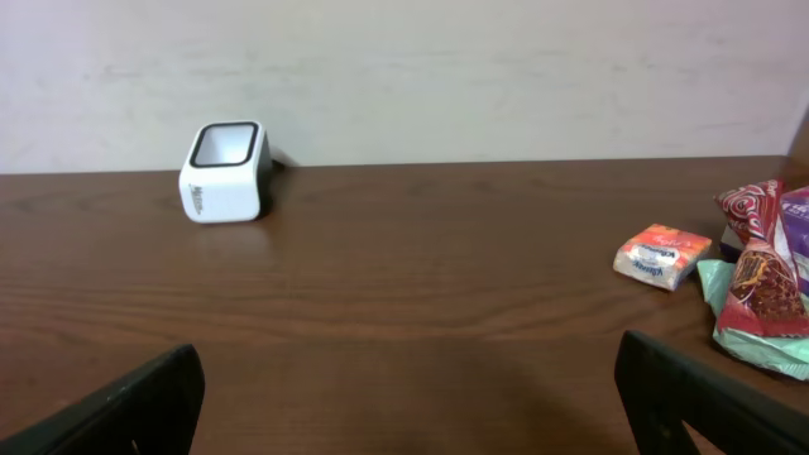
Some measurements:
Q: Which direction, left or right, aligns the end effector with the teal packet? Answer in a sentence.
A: In the photo, the teal packet is found to the right of the gripper.
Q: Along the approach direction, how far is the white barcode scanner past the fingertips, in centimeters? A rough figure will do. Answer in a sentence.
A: Depth-wise, along the approach, the white barcode scanner lies in front of the fingers by 38 cm.
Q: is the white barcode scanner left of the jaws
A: Yes
